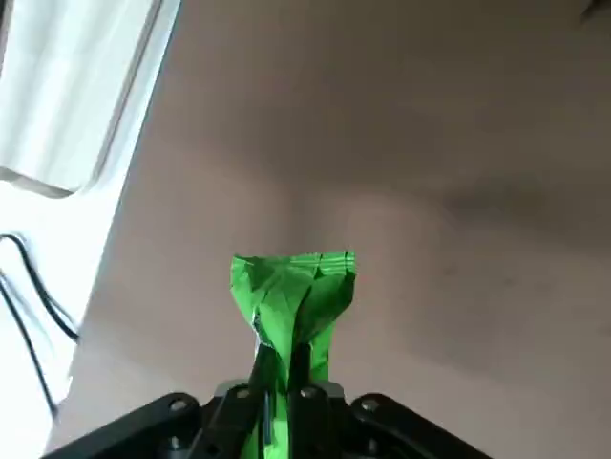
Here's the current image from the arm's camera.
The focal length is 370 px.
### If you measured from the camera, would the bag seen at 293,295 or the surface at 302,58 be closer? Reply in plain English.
Depth-wise, of the bag seen at 293,295 and the surface at 302,58, the nearer is the bag seen at 293,295.

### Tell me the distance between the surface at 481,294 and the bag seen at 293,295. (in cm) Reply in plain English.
The distance from the surface at 481,294 to the bag seen at 293,295 is 15.2 centimetres.

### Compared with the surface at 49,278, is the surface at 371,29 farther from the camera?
no

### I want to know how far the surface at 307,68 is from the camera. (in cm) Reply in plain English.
The surface at 307,68 lies at roughly 27.9 centimetres from the camera.

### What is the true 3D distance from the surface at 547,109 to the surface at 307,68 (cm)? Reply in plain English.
Taking depth into account, the surface at 547,109 and the surface at 307,68 are 16.7 centimetres apart.

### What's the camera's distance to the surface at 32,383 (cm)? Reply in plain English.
In this image, the depth of the surface at 32,383 is roughly 31.2 centimetres.

